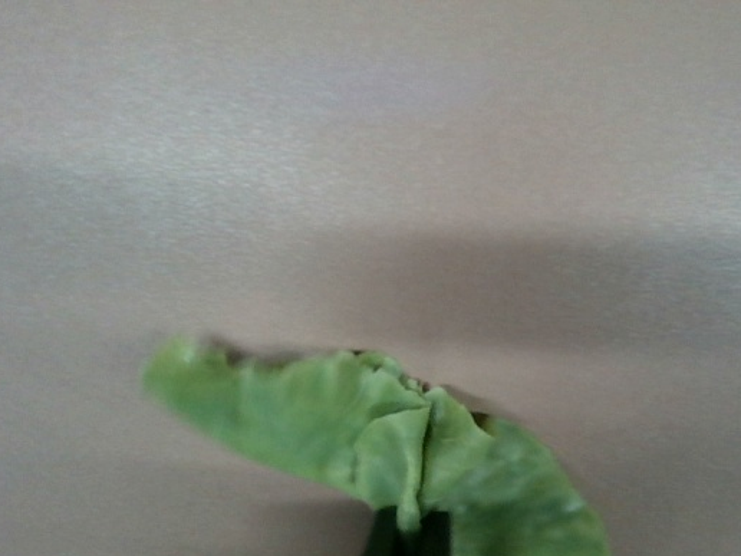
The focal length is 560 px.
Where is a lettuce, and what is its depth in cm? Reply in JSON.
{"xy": [342, 420], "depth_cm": 15.0}
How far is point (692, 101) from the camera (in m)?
0.141
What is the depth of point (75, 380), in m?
0.152
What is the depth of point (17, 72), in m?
0.135
